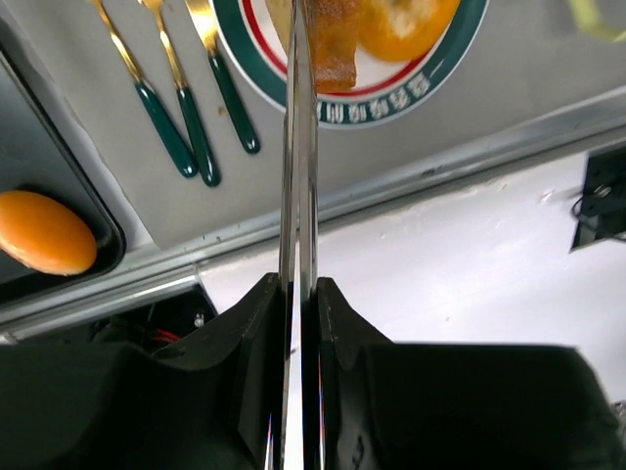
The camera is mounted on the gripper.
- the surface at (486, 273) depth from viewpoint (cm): 44.6
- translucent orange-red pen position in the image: Not in view.
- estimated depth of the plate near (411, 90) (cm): 30.6
